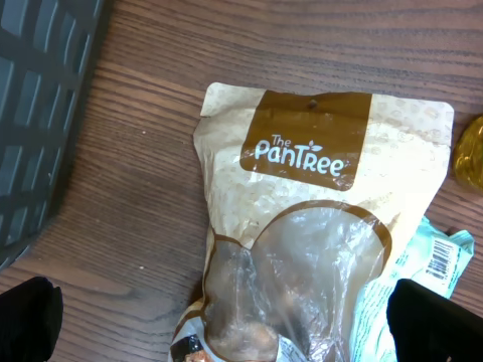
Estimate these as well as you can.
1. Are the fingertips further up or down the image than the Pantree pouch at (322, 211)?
down
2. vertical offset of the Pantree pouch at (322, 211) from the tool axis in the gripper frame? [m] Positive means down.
0.029
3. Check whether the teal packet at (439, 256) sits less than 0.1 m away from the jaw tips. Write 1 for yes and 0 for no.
0
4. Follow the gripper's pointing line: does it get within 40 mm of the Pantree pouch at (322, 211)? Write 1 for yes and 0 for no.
0
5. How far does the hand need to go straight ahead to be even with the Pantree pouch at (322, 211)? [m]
0.096
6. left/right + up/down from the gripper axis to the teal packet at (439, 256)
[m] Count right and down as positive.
(0.150, 0.067)
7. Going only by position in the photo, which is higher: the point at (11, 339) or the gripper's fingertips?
the gripper's fingertips
